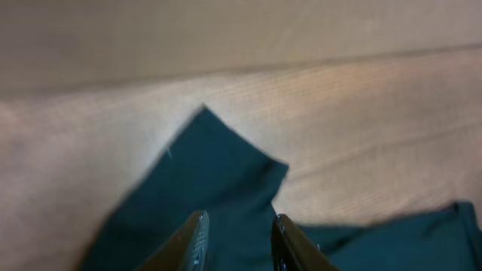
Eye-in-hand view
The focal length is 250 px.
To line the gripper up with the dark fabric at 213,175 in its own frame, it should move 0.034m left and 0.105m down.
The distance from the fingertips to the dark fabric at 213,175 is 0.211m.
